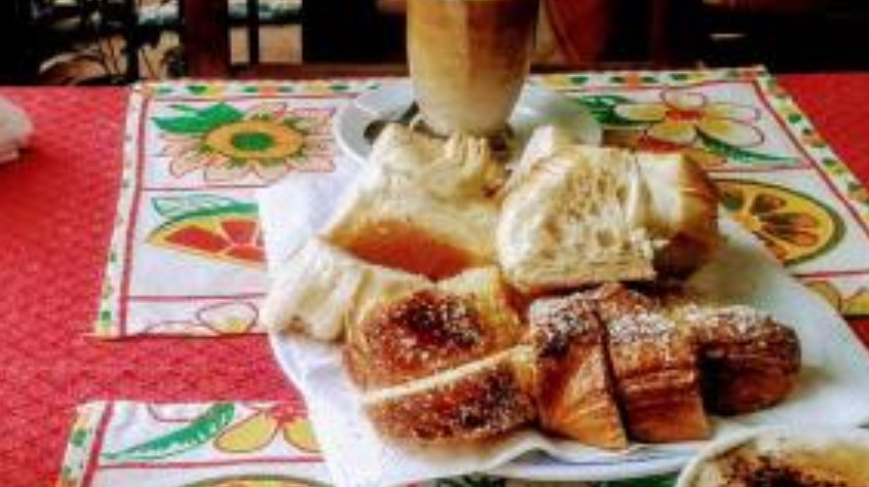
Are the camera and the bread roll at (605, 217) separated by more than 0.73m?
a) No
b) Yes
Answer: b
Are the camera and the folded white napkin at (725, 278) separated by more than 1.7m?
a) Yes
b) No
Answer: b
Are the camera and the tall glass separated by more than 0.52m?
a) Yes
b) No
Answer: a
